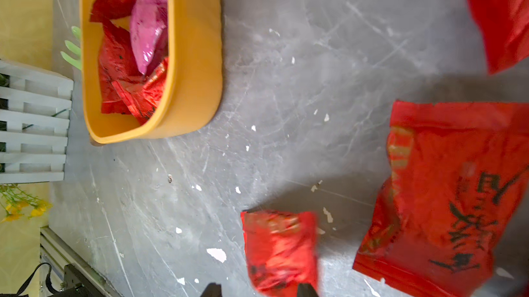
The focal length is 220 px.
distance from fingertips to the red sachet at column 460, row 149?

~11.2cm

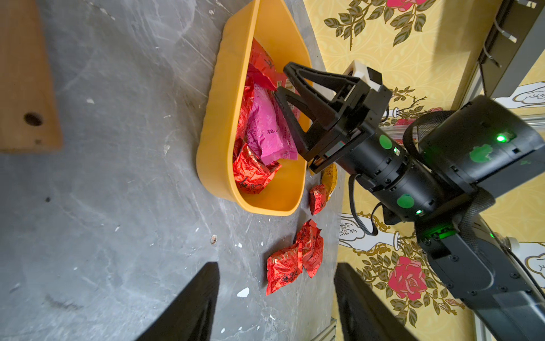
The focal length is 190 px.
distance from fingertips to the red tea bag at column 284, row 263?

~25.5cm

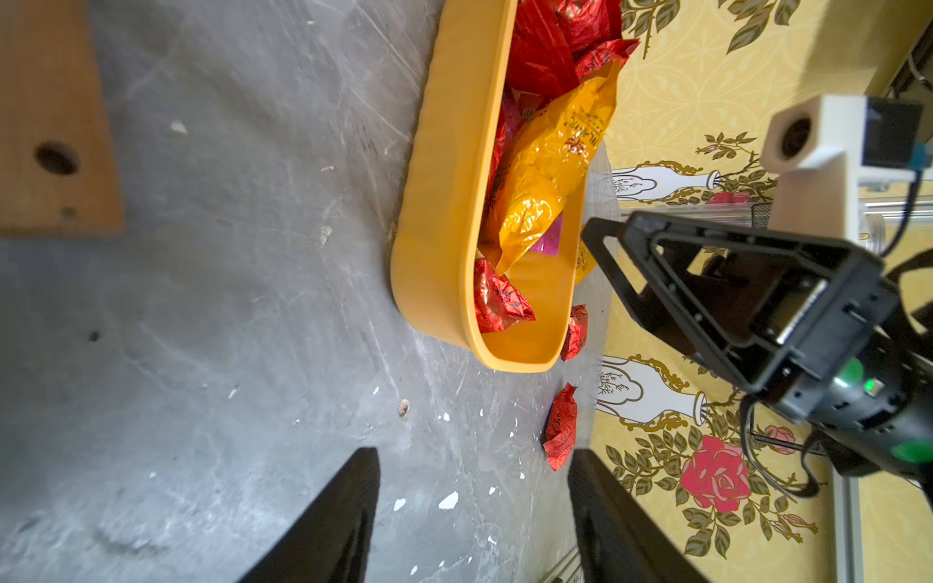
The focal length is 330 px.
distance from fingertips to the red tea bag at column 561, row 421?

~38.7cm

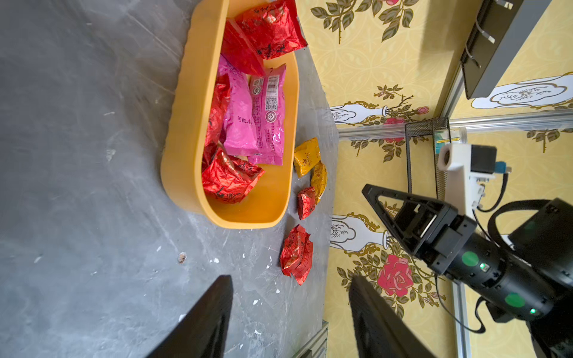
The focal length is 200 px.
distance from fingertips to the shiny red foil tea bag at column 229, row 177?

~13.9cm

